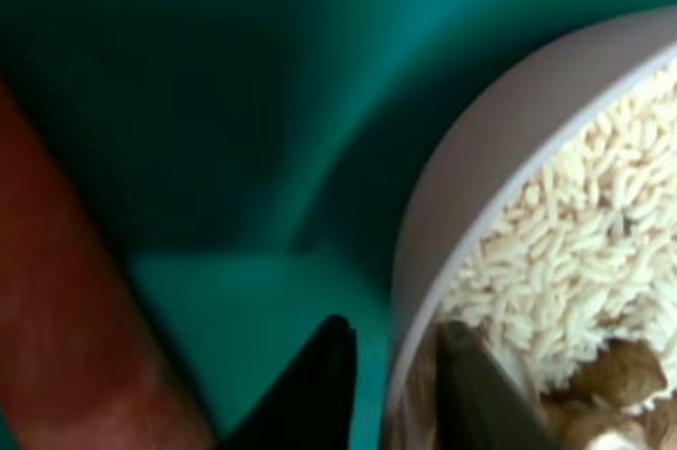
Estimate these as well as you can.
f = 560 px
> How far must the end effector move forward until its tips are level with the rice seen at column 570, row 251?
About 1.6 centimetres.
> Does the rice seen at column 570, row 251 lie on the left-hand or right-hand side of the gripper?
Right.
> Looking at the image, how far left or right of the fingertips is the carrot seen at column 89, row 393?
Left: 4.4 centimetres.
